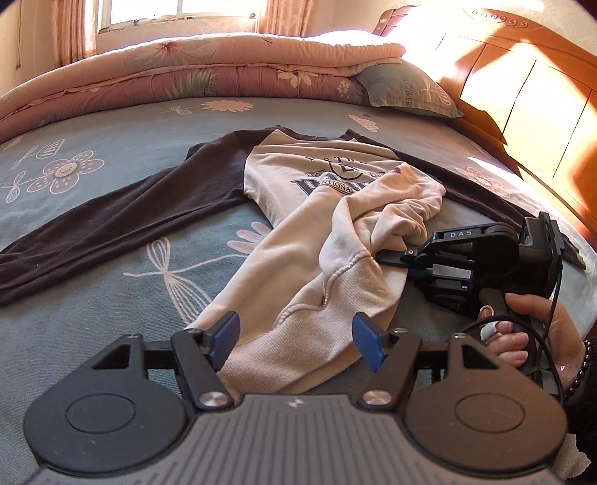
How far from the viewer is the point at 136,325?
0.212 metres

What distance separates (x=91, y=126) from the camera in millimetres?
559

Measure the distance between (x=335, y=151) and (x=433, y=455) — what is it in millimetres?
520

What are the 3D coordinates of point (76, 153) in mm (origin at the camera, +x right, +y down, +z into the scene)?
(-475, -215, 435)

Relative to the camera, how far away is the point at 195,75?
2.397 ft

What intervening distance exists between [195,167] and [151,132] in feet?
0.883

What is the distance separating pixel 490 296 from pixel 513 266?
3.4cm

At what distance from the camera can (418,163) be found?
510 millimetres

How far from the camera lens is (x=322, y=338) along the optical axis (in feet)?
0.684

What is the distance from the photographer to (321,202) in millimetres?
315

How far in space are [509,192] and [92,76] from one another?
4.328 feet

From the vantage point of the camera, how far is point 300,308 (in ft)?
0.716

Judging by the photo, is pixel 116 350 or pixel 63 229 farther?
pixel 63 229

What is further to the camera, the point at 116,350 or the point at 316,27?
the point at 316,27

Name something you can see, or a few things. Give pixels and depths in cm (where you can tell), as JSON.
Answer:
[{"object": "headboard", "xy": [522, 93]}, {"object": "bed", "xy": [111, 123], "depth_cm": 56.9}]

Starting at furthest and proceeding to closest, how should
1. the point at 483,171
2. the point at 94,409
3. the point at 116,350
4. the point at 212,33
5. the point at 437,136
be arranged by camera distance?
the point at 212,33 > the point at 437,136 > the point at 483,171 > the point at 116,350 > the point at 94,409

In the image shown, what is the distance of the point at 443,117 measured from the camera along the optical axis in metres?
0.932

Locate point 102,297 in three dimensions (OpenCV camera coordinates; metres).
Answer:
(-0.190, 0.043, 0.223)
